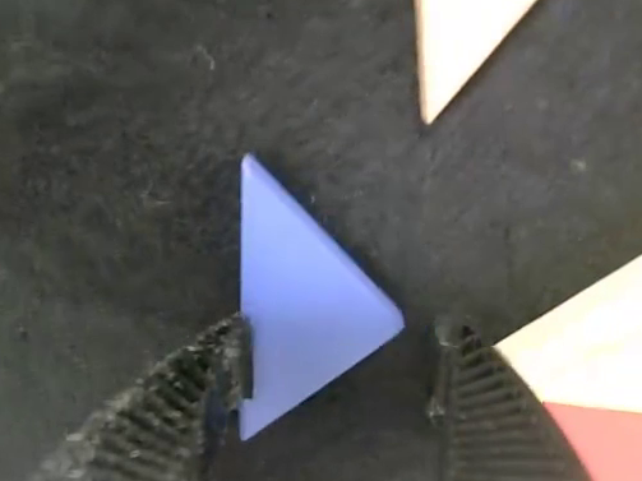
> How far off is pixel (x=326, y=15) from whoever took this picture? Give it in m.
0.107 m
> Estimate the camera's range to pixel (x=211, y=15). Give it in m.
0.107 m
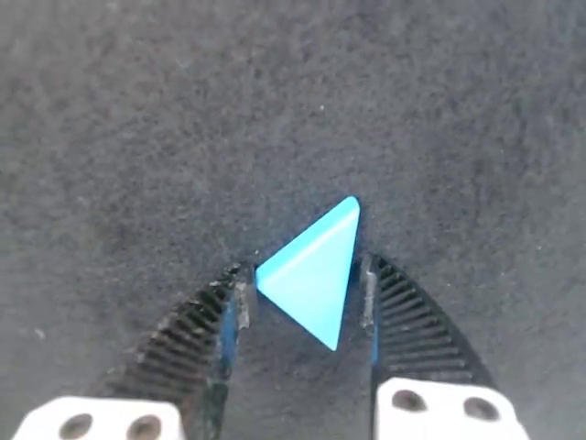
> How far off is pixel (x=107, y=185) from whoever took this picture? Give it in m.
0.106 m
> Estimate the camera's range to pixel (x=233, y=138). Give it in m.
0.104 m
